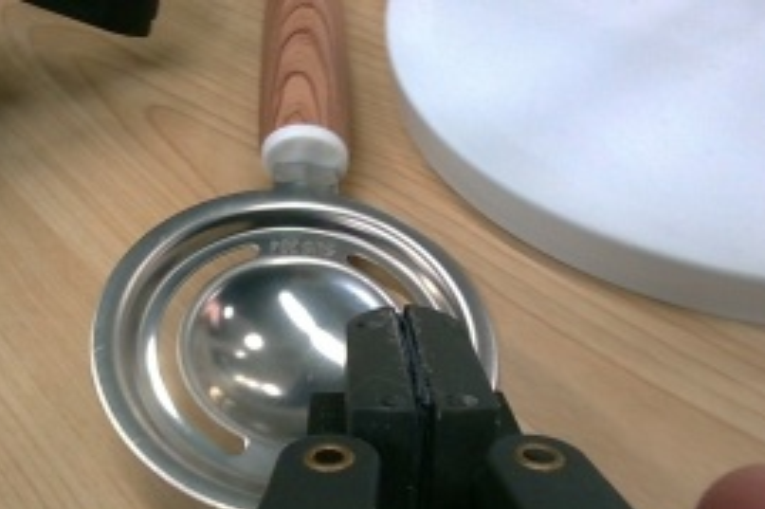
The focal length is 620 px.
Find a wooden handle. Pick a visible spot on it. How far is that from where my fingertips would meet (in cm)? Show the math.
Where the fingertips would meet: pixel (411, 377), depth ≈ 11.2 cm
Wooden handle: pixel (302, 78), depth ≈ 14.6 cm
Ahead = object depth − fingertip depth = 14.6 − 11.2 = 3.4 cm
Right of the fingertips ≈ -2.3 cm
Down from the fingertips ≈ -6.9 cm
Straight-line distance = √(ahead² + right² + down²) = √(3.4² + (-2.3)² + (-6.9)²) = 8.0 cm
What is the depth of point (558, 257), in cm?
12.9
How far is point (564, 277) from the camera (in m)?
0.127
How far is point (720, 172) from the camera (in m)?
0.122
